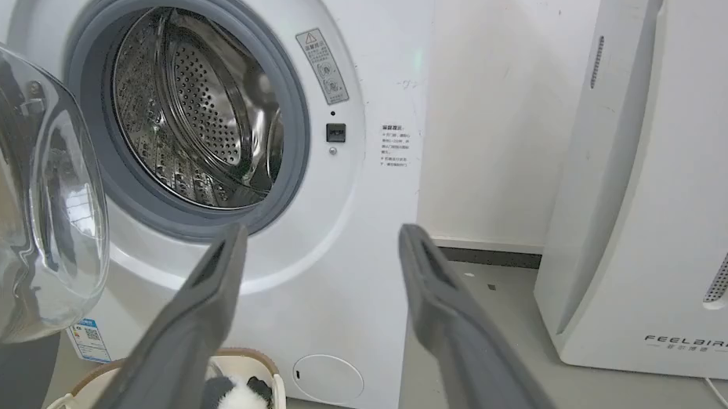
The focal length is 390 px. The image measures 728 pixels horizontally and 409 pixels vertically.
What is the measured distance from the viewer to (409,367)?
733mm

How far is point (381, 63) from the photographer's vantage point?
389 millimetres

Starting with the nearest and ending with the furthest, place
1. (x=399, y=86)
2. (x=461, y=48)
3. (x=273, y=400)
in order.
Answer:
(x=399, y=86), (x=273, y=400), (x=461, y=48)

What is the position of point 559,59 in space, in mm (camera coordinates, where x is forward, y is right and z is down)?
(824, 388, -291)

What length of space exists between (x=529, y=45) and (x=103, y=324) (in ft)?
3.162

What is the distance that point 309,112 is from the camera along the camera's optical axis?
1.439 feet

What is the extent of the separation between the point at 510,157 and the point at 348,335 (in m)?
0.587

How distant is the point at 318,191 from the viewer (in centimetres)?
47.7

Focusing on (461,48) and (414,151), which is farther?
(461,48)

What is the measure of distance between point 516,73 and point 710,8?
0.388m

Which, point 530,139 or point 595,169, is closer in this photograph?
point 595,169

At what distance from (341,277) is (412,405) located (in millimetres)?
314

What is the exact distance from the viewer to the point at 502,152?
0.916 metres

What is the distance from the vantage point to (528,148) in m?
0.906

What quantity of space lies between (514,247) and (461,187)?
0.212 meters

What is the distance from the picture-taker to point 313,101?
1.412 feet

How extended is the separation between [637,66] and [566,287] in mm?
378

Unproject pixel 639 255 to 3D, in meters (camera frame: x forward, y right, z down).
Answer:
(0.613, 0.406, 0.076)

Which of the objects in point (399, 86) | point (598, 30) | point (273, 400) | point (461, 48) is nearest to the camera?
point (399, 86)

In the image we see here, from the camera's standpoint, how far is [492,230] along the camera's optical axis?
1.004 m

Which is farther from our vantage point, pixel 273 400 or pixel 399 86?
pixel 273 400

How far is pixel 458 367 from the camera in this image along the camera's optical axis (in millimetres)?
73

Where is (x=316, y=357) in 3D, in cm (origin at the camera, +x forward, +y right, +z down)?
(57.3, -7.1, 23.1)
